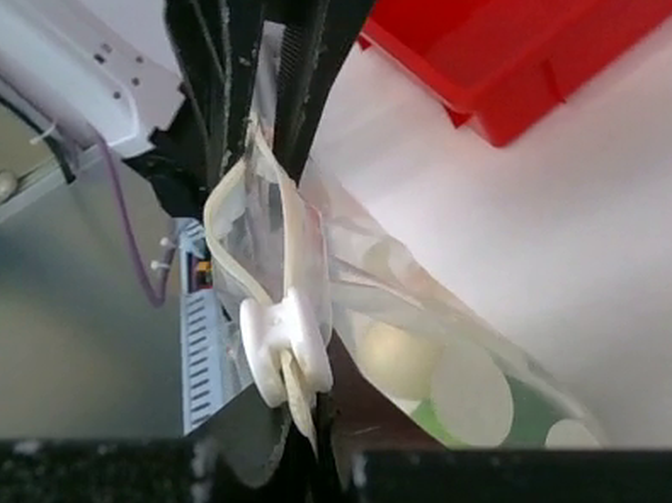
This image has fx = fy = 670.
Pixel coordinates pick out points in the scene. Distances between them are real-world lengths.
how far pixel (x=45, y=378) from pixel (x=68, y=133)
~0.366 metres
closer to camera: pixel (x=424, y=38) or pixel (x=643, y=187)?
pixel (x=643, y=187)
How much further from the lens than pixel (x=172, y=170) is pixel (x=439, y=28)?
~0.149 metres
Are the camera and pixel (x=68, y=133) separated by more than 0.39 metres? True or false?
true
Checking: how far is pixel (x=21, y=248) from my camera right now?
~0.843 metres
